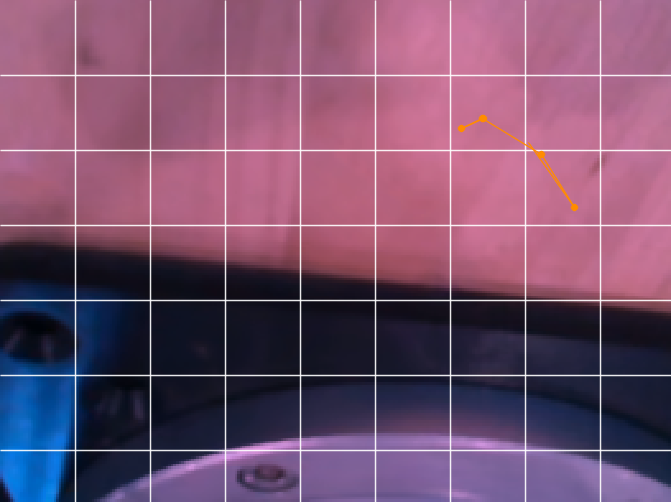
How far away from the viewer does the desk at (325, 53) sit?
Approx. 0.108 m
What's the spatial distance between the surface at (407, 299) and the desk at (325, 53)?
Approx. 0.041 m
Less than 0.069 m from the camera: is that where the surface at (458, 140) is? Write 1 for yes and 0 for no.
0
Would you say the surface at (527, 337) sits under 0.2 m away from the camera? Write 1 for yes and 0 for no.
1
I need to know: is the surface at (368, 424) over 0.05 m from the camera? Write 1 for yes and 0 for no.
1
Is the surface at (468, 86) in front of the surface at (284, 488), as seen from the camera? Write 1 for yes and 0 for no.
1
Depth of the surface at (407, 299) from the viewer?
Approx. 0.136 m
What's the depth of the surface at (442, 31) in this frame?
Approx. 0.106 m
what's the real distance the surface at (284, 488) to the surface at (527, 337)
Approx. 0.041 m
